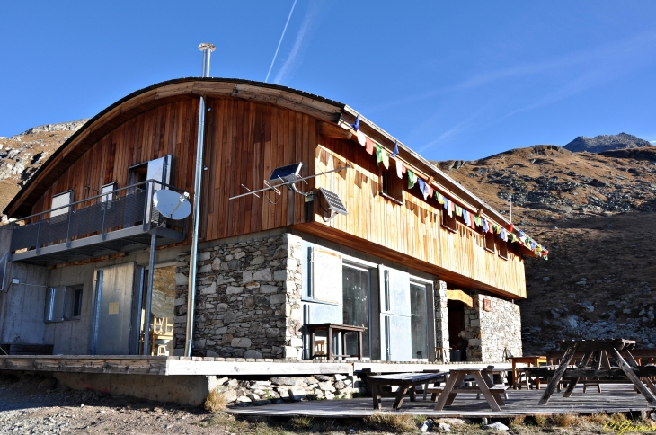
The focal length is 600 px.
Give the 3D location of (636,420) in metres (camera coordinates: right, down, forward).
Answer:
(3.35, 2.20, 6.50)

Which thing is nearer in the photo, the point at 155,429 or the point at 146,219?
the point at 155,429

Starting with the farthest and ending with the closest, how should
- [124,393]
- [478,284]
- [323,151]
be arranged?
[478,284]
[323,151]
[124,393]

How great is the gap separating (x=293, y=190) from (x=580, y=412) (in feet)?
20.3

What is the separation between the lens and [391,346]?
13.6 meters

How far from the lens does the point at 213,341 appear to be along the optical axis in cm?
1159

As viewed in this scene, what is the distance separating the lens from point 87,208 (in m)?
13.4

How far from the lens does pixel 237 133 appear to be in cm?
1233

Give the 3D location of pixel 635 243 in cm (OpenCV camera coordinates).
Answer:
(1927, 160, 3747)

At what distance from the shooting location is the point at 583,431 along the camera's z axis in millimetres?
6051

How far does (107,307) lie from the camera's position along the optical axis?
13.6 m

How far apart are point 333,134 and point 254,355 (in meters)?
4.35

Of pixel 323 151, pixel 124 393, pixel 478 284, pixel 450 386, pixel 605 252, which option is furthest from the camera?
pixel 605 252

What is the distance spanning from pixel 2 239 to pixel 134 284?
4515 millimetres

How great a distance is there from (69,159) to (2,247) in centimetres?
277

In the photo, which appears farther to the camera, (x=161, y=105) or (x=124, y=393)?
(x=161, y=105)

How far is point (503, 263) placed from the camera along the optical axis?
20.4 metres

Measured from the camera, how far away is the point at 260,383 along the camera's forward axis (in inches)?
348

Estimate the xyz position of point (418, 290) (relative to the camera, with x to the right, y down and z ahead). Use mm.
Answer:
(2402, 1948, 15914)

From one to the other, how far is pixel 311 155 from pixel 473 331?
32.6 ft

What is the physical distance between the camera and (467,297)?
18.6m

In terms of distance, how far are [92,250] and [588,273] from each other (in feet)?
92.8

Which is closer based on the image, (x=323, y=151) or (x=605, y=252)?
(x=323, y=151)
